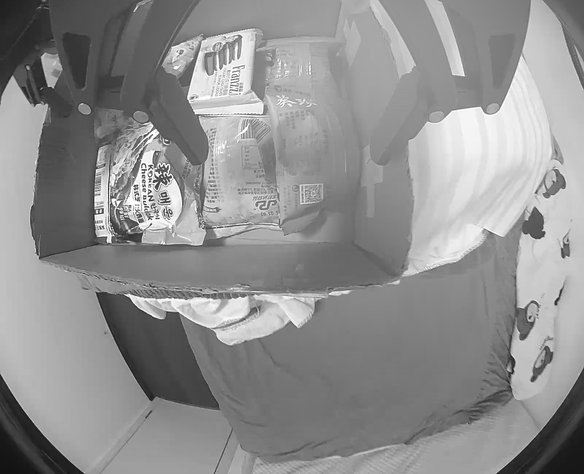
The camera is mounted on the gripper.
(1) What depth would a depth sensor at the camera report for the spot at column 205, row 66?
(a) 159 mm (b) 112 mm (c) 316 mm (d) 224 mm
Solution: a
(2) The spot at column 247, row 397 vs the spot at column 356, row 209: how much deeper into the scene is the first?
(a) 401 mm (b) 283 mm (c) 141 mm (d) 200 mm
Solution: a
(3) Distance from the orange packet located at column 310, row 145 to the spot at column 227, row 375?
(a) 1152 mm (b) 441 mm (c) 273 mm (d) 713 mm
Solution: d
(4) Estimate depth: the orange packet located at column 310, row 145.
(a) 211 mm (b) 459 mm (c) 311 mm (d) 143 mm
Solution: d
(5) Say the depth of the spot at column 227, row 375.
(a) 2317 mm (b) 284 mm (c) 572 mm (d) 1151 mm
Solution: c
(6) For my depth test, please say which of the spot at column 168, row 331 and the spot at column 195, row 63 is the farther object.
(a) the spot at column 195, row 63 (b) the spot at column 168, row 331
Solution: b
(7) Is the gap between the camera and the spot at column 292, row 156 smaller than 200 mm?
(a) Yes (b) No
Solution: a
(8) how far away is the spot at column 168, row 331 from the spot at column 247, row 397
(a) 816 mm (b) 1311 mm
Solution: a
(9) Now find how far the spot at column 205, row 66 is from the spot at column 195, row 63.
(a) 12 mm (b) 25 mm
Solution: b
